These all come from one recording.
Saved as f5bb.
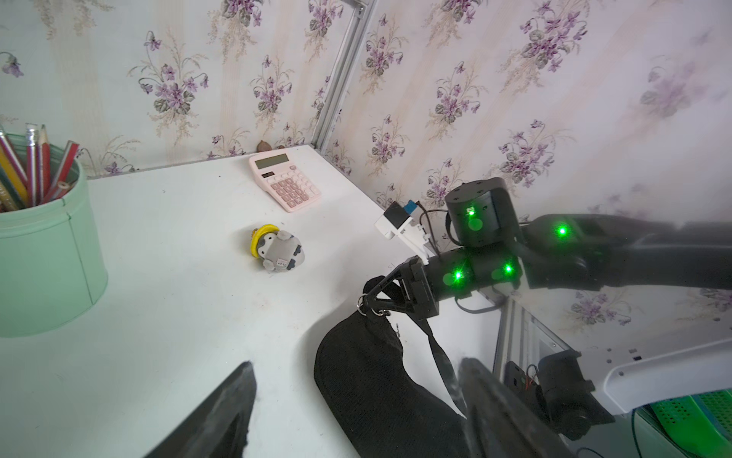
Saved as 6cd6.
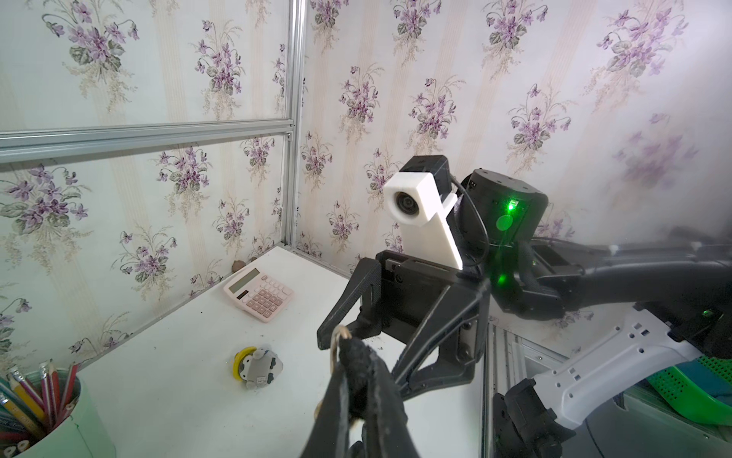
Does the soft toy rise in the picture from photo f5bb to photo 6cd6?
no
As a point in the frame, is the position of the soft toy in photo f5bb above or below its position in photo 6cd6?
above
